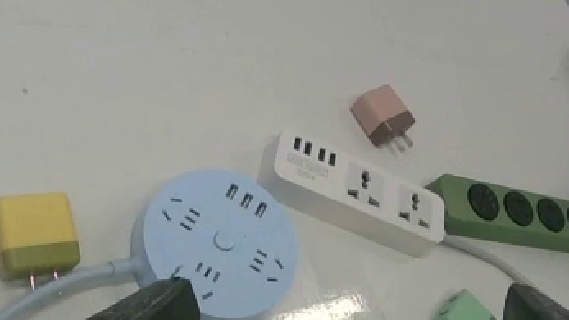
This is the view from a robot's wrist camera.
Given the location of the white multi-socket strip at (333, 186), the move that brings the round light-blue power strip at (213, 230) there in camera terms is 7.5 centimetres right, 3.3 centimetres up and 7.0 centimetres forward.
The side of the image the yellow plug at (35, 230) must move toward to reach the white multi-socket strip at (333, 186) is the right.
